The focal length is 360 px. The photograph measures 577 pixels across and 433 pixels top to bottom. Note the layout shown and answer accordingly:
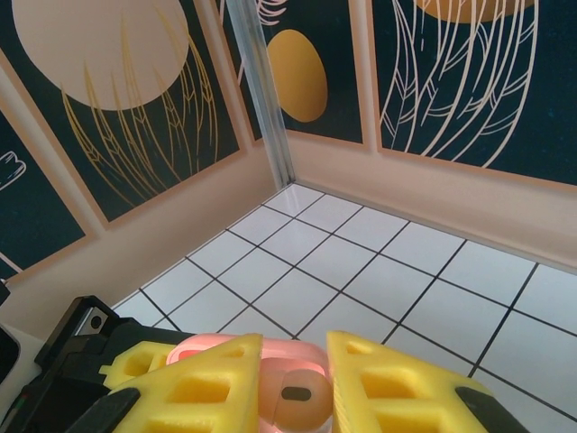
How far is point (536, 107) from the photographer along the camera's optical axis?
0.432 metres

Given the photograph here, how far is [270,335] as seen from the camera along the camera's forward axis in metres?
0.501

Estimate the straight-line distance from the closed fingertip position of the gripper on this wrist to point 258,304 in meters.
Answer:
0.473

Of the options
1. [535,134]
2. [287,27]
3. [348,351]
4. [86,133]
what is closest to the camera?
[348,351]

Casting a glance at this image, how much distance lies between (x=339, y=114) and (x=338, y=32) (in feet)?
0.468

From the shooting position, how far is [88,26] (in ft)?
1.764

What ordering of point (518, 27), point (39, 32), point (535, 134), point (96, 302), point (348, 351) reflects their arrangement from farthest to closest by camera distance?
point (39, 32) → point (535, 134) → point (518, 27) → point (96, 302) → point (348, 351)

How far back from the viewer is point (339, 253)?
1.986 ft

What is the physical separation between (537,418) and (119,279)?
0.666 meters

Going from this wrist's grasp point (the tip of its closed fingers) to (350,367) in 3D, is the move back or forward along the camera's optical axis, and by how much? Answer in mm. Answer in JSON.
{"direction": "back", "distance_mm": 23}

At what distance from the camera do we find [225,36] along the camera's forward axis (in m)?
0.689

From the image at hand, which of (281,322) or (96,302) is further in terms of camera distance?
(281,322)

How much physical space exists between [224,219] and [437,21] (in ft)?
1.726

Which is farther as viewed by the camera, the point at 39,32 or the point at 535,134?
the point at 39,32

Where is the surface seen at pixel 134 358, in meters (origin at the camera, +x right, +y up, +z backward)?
(-0.061, -0.055, -0.140)

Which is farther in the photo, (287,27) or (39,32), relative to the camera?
(287,27)

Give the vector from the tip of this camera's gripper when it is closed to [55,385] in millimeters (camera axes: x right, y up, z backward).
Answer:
(-93, -30, -44)

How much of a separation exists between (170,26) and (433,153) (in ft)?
1.633

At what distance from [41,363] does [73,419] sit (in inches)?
1.06

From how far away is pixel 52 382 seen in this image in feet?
0.450

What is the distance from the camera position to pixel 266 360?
0.292 feet

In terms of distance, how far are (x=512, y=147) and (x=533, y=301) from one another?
20.5 centimetres

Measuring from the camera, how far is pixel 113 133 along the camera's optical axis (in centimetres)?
60.5

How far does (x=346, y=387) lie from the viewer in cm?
6.4

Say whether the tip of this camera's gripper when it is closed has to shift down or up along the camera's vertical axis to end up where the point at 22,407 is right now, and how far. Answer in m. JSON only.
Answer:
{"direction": "down", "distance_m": 0.036}

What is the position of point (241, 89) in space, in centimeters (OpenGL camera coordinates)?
(-9.9, 27.4, -74.7)

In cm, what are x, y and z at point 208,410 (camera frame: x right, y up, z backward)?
(-1.3, -3.1, -5.8)
